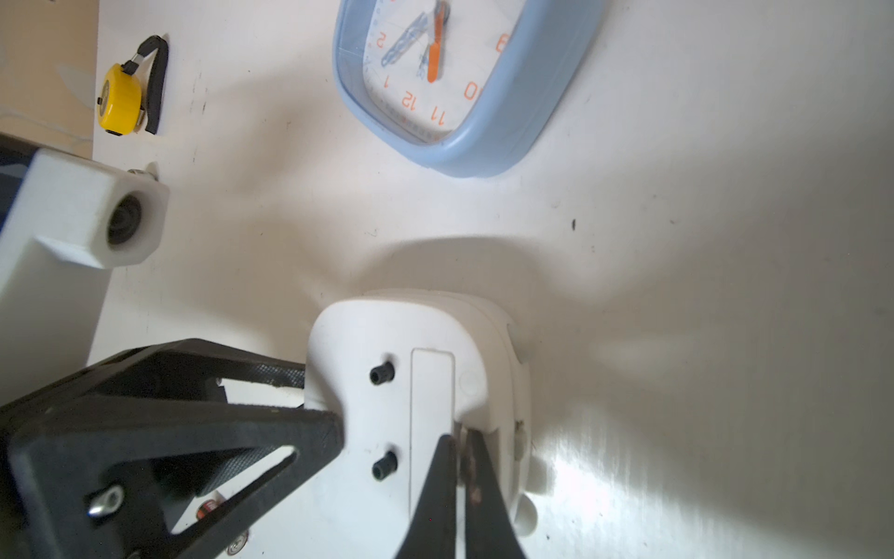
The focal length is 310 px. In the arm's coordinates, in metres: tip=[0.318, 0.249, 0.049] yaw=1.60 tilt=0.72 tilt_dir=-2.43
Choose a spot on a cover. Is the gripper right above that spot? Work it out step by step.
Cover: at (432, 386)
Going straight down, the gripper lands at: (501, 412)
Offset right in the picture: about -0.011 m
Offset up in the picture: about 0.016 m
Picture right, in the arm's axes = (cos(yaw), sin(yaw)) = (cos(1.60), sin(1.60)) = (-0.029, 1.000)
Picture up, in the arm's axes = (-sin(yaw), cos(yaw)) = (-1.000, -0.029)
Move = offset right * picture right + offset up * picture up = -0.011 * (-0.029, 1.000) + 0.016 * (-1.000, -0.029) = (-0.016, -0.011) m
Goal = tip + move = (0.318, 0.249) + (-0.016, -0.011) = (0.302, 0.238) m
Distance to move = sqrt((-0.016)^2 + (-0.011)^2) = 0.019 m
Lined up (within 0.02 m)? 0.019 < 0.02, so yes
